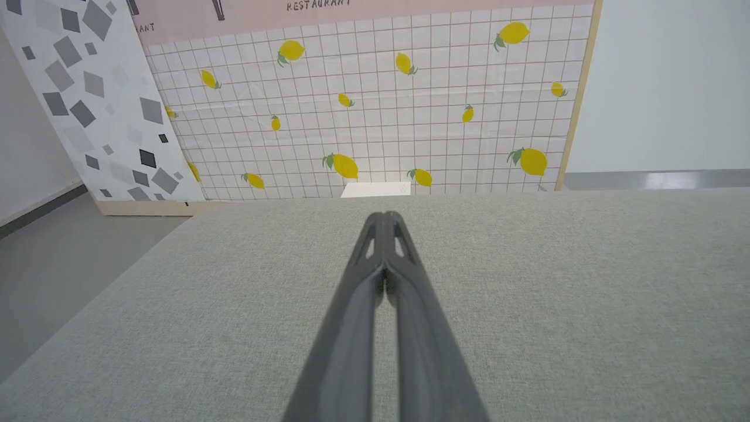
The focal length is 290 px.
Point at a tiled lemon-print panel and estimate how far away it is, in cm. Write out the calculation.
Pixel: (375, 112)
Edge pixels: (172, 123), (575, 96)
Span in the image = sqrt((575 - 172)**2 + (123 - 96)**2) = 404 px
Actual span ~ 128.8 cm
Depth = focal length * actual span / span in the image = 290 * 128.8 / 404 = 92.5 cm
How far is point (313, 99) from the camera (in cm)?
89.3
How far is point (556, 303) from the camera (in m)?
0.228
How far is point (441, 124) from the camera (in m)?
0.881
